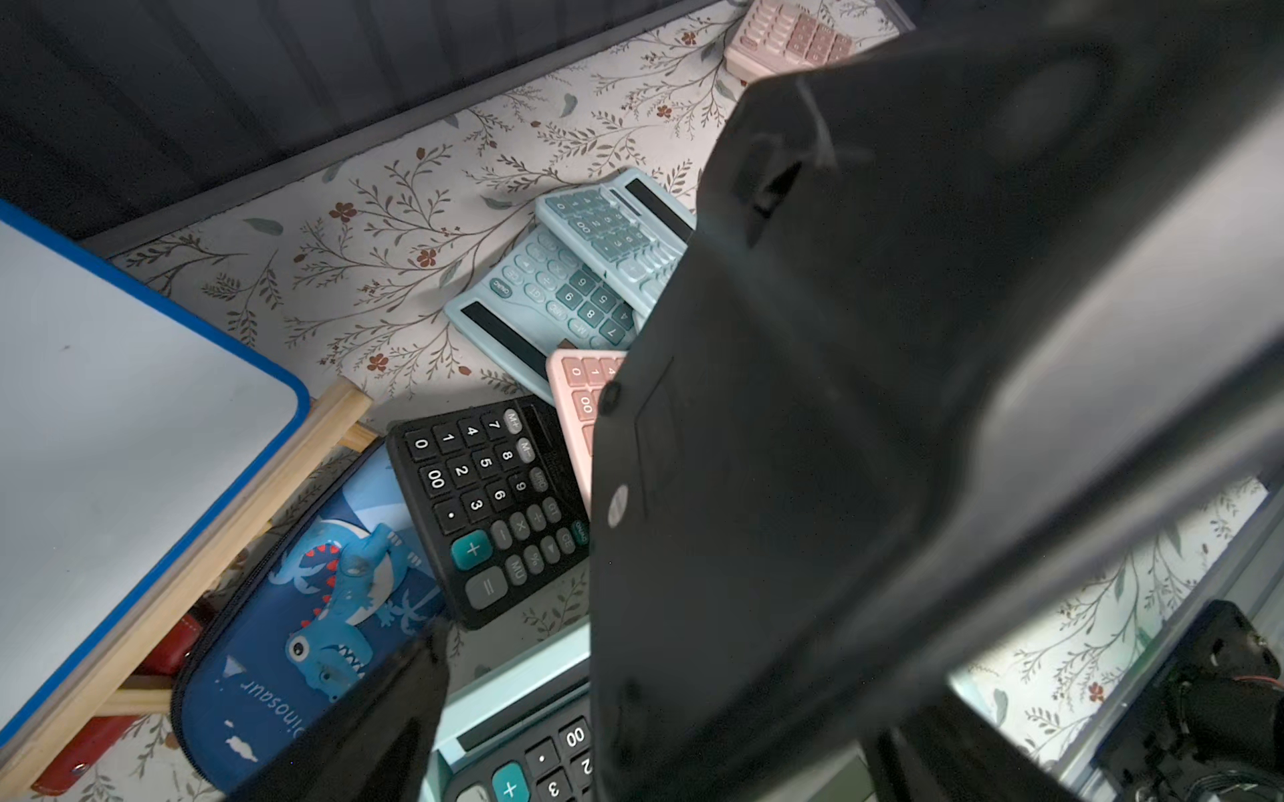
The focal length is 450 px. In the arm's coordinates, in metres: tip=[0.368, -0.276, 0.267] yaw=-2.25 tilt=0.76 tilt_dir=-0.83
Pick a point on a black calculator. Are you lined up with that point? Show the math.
Black calculator: pixel (483, 472)
Going straight down, the gripper lands at: (594, 574)
Gap right in the picture: about -0.072 m
Gap up in the picture: about 0.061 m
Picture right, in the arm's axes = (cos(yaw), sin(yaw)) = (cos(-2.25), sin(-2.25)) = (-0.628, -0.778)
Picture up, in the arm's axes = (-sin(yaw), cos(yaw)) = (0.778, -0.628)
Move = gap right * picture right + gap up * picture up = -0.072 * (-0.628, -0.778) + 0.061 * (0.778, -0.628) = (0.093, 0.018) m
Target = tip + move = (0.368, -0.276) + (0.093, 0.018) = (0.461, -0.258) m
Distance to move = sqrt(0.093^2 + 0.018^2) = 0.095 m
Lined up (within 0.02 m)? 0.095 >= 0.02, so no
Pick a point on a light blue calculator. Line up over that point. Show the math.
Light blue calculator: pixel (626, 226)
Going straight down, the gripper lands at: (594, 574)
Gap right in the picture: about 0.017 m
Gap up in the picture: about 0.244 m
Picture right, in the arm's axes = (cos(yaw), sin(yaw)) = (cos(-2.25), sin(-2.25)) = (-0.628, -0.778)
Picture up, in the arm's axes = (-sin(yaw), cos(yaw)) = (0.778, -0.628)
Move = gap right * picture right + gap up * picture up = 0.017 * (-0.628, -0.778) + 0.244 * (0.778, -0.628) = (0.179, -0.166) m
Target = tip + move = (0.368, -0.276) + (0.179, -0.166) = (0.547, -0.442) m
Distance to move = sqrt(0.179^2 + (-0.166)^2) = 0.244 m
Lined up before the move (within 0.02 m)? 0.244 >= 0.02, so no
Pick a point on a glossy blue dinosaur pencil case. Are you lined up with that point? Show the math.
Glossy blue dinosaur pencil case: pixel (341, 594)
Going straight down, the gripper lands at: (594, 574)
Gap right in the picture: about -0.153 m
Gap up in the picture: about -0.006 m
Picture right, in the arm's axes = (cos(yaw), sin(yaw)) = (cos(-2.25), sin(-2.25)) = (-0.628, -0.778)
Picture up, in the arm's axes = (-sin(yaw), cos(yaw)) = (0.778, -0.628)
Move = gap right * picture right + gap up * picture up = -0.153 * (-0.628, -0.778) + (-0.006) * (0.778, -0.628) = (0.091, 0.123) m
Target = tip + move = (0.368, -0.276) + (0.091, 0.123) = (0.459, -0.153) m
Distance to move = sqrt(0.091^2 + 0.123^2) = 0.153 m
Lined up (within 0.02 m)? 0.153 >= 0.02, so no
